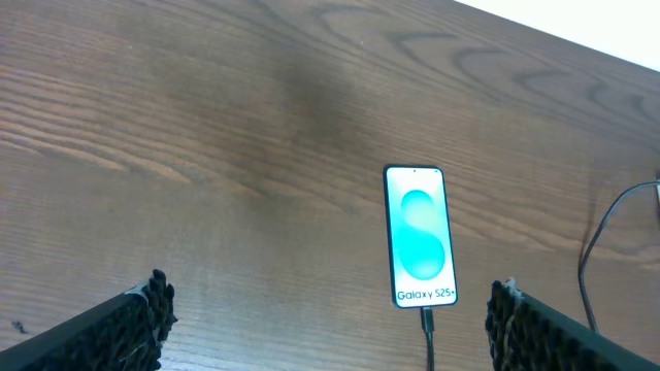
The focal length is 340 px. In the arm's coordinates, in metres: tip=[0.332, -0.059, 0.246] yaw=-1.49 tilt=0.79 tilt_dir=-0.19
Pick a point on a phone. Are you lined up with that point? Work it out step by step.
Phone: pixel (423, 272)
Spot straight below the gripper: (263, 292)
Gap right in the picture ≈ 0.170 m
Gap up in the picture ≈ 0.022 m
Picture right, in the arm's axes = (cos(yaw), sin(yaw)) = (cos(-1.49), sin(-1.49)) = (0.081, -0.997)
Picture up, in the arm's axes = (-sin(yaw), cos(yaw)) = (0.997, 0.081)
Move = gap right × picture right + gap up × picture up = 0.170 × (0.081, -0.997) + 0.022 × (0.997, 0.081) = (0.036, -0.168) m
Target = tip + move = (0.332, -0.059) + (0.036, -0.168) = (0.368, -0.227) m
Distance to move = √(0.036² + (-0.168)²) = 0.172 m
Lined up (within 0.02 m)? 0.172 ≥ 0.02, so no
